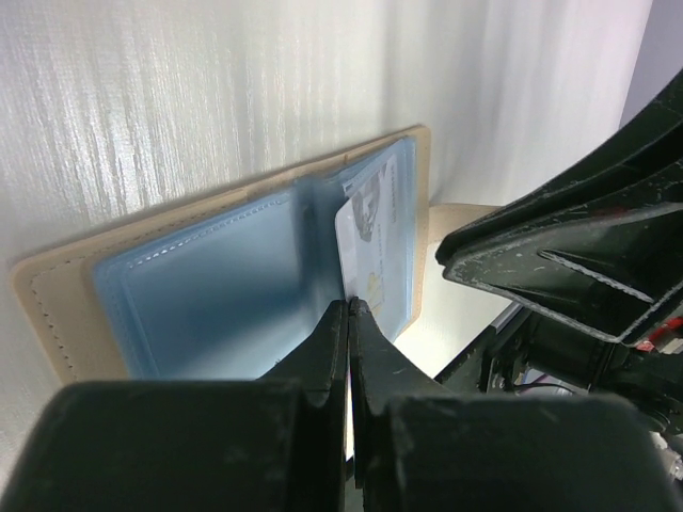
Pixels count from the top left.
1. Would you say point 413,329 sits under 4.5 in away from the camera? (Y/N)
N
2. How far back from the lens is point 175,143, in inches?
4.0 in.
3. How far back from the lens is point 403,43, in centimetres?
Maybe 15.6 cm.
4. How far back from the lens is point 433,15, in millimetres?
Roughly 165 mm from the viewpoint.
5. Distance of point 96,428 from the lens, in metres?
Estimated at 0.032 m.
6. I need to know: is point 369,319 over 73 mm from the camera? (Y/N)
Y
